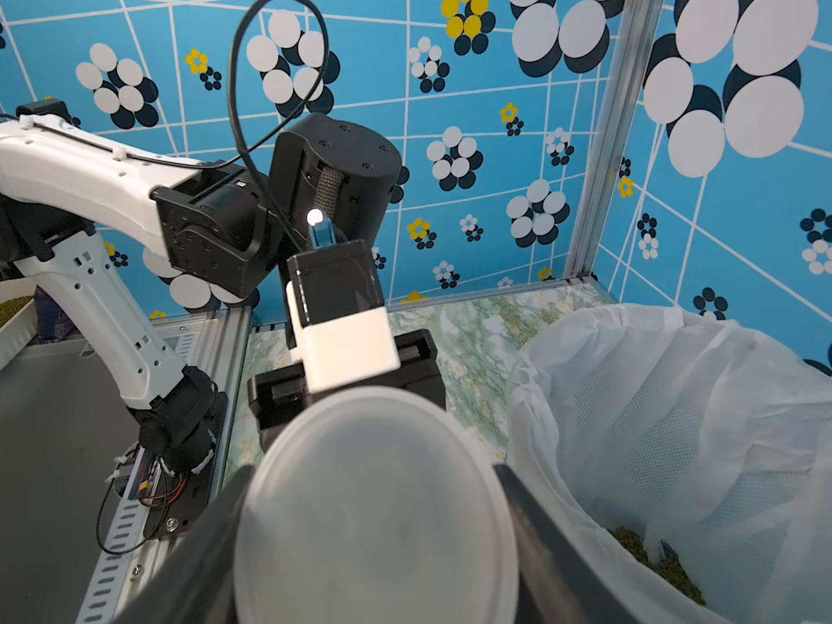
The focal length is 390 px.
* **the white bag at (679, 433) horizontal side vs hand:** right
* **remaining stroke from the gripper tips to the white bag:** 8.1 inches
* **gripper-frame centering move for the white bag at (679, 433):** right by 11.6 inches / down by 8.4 inches
